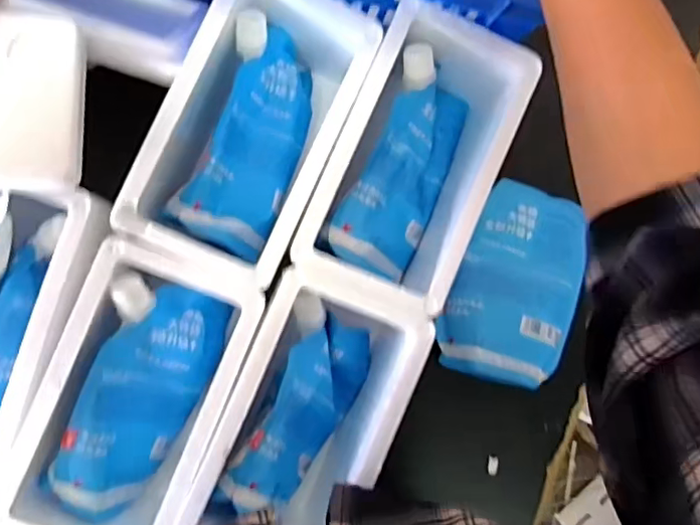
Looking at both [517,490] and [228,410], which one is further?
[517,490]

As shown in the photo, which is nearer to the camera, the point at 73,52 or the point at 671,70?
the point at 671,70

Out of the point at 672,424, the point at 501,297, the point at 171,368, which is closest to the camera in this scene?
the point at 672,424

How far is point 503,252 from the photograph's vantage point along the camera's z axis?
563 mm

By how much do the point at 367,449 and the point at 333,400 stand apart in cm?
8.8

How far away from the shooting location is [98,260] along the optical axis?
1.354 feet

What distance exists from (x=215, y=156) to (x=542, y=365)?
353 millimetres

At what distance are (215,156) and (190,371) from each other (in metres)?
0.181

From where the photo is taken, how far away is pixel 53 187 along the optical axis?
388mm

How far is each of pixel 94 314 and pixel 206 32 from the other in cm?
22.1

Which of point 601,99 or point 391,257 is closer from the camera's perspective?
point 601,99

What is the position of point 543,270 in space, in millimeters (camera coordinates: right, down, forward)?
(190, 7, 561)

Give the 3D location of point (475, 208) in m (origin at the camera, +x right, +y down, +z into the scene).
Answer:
(0.097, -0.042, 0.444)

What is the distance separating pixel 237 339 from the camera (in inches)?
16.77

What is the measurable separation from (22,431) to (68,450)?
3.4 centimetres

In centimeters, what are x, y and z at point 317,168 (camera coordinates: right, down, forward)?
(-2.5, -7.2, 43.7)

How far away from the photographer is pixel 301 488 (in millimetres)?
521

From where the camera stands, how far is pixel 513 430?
0.588 meters

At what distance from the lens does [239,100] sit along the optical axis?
46.5 centimetres

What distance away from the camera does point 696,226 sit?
0.278m

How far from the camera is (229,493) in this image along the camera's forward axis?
441 mm

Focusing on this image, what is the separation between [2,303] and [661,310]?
433 mm

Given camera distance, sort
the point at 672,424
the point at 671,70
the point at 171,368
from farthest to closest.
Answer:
the point at 171,368, the point at 671,70, the point at 672,424
